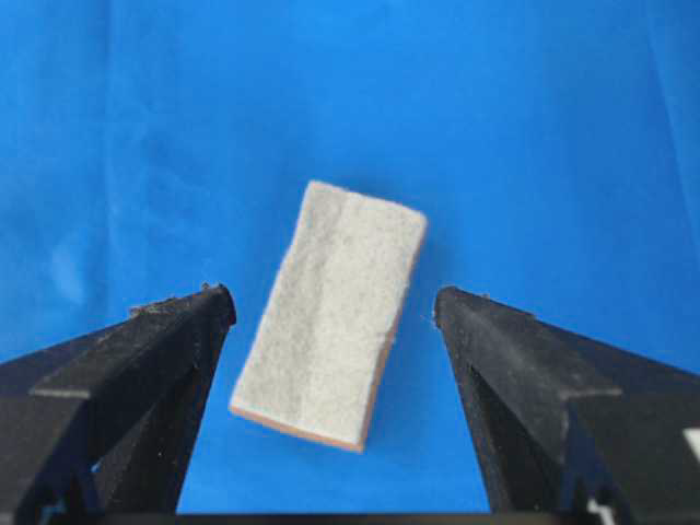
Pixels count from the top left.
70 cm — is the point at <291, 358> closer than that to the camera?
Yep.
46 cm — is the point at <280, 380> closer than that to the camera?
Yep.
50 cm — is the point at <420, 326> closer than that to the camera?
Yep.
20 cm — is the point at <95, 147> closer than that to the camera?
Nope.
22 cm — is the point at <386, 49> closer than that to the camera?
Nope.
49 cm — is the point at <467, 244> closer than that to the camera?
Yep.
